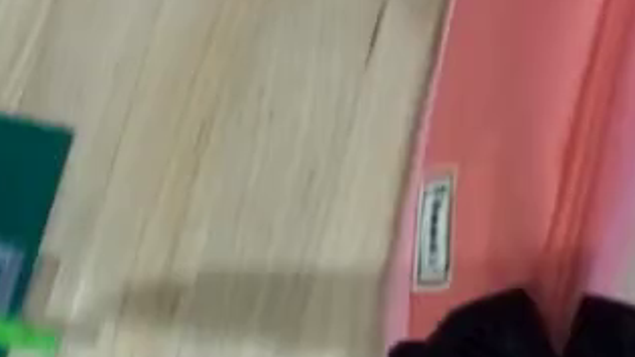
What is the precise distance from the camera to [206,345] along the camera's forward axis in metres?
0.291

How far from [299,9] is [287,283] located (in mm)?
118

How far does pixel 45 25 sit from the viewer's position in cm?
33.0

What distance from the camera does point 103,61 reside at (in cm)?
32.4

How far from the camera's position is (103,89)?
321mm

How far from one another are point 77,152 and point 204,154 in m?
0.052

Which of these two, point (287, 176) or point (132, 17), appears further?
point (132, 17)

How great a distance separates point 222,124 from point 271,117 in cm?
2.0

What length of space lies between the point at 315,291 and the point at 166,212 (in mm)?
69

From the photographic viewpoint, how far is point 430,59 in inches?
12.47

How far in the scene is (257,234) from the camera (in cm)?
30.1

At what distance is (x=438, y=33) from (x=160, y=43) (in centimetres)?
11.8

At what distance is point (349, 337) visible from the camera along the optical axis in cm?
28.8

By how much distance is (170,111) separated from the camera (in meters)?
0.317

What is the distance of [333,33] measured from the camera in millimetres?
322

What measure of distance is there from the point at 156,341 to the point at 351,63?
0.140 meters

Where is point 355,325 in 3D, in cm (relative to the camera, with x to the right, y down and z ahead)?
(1.5, 5.9, 28.9)

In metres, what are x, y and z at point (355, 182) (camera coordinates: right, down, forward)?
(0.016, 0.002, 0.304)

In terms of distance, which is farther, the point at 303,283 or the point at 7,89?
the point at 7,89

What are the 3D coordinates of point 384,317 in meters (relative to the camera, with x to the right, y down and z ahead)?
(0.027, 0.056, 0.289)
